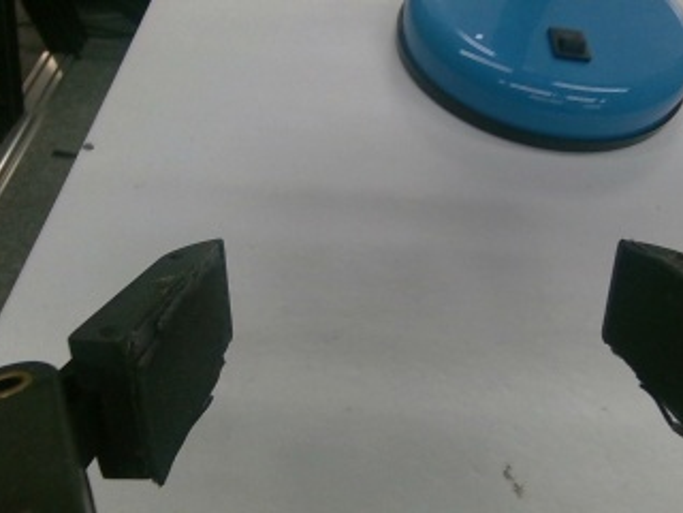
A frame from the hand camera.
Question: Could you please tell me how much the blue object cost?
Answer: The photo can't show its price.

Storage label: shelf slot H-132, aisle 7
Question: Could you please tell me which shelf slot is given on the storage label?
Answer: Shelf slot H-132.

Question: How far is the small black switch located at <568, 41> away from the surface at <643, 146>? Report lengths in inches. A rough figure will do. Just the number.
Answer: 2

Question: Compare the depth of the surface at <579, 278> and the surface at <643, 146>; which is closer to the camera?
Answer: surface at <579, 278>

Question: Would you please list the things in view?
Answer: A white tabletop, a rounded blue object with a small black part on it, two dark gripper fingers, and some floor at the upper left are in view.

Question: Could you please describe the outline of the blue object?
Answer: Round, with a domed top.

